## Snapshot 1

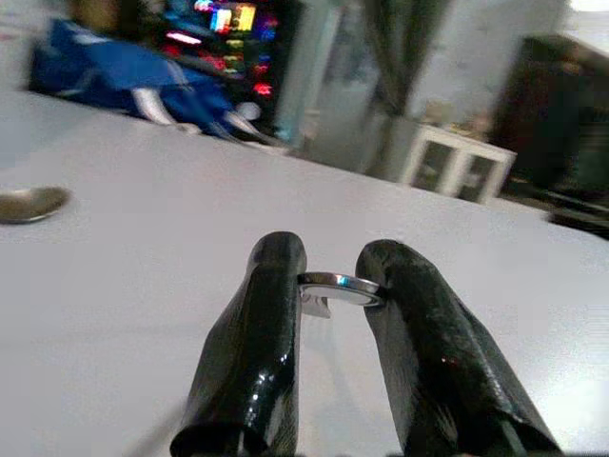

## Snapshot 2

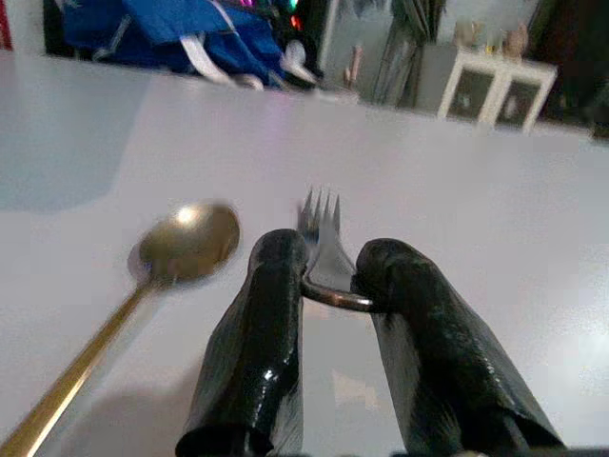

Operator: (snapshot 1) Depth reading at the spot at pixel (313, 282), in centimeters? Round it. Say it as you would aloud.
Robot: eight centimetres
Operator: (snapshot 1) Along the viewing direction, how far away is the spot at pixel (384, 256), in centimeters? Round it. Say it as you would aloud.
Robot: nine centimetres
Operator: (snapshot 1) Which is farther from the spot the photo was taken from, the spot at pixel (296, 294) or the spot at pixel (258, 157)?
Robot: the spot at pixel (258, 157)
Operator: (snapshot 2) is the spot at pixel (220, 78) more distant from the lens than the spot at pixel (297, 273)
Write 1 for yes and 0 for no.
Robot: 1
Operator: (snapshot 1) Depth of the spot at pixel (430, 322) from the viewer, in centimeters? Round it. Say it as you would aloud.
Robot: seven centimetres
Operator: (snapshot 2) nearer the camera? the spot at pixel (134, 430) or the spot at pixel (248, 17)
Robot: the spot at pixel (134, 430)
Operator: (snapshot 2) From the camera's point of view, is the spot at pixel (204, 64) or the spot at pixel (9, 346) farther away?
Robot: the spot at pixel (204, 64)
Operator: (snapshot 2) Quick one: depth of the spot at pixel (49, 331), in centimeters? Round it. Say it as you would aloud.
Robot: thirteen centimetres
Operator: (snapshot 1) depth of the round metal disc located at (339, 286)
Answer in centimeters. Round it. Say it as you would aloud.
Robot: eight centimetres
